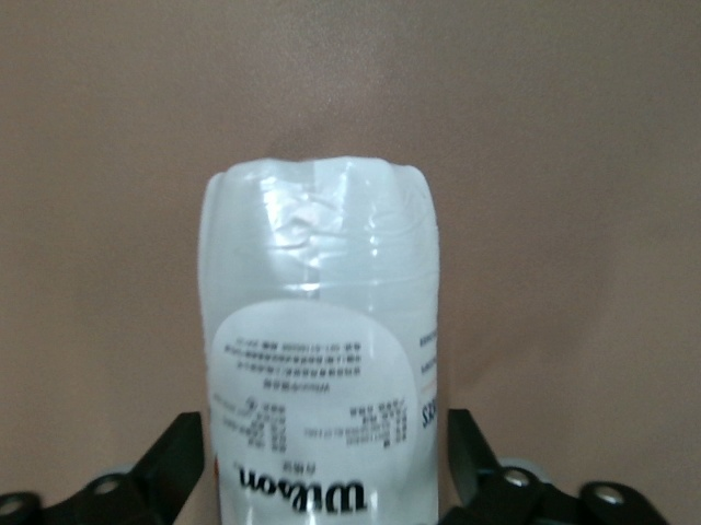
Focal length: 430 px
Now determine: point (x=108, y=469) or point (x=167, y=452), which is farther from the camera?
point (x=108, y=469)
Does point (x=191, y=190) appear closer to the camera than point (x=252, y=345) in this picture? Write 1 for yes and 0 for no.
0
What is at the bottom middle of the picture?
A white cylindrical package with printed text
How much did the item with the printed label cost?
I can't tell its price from the photo.
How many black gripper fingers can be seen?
There are two black gripper fingers.
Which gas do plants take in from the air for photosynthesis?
Plants take in carbon dioxide for photosynthesis.
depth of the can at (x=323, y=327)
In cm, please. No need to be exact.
12 cm
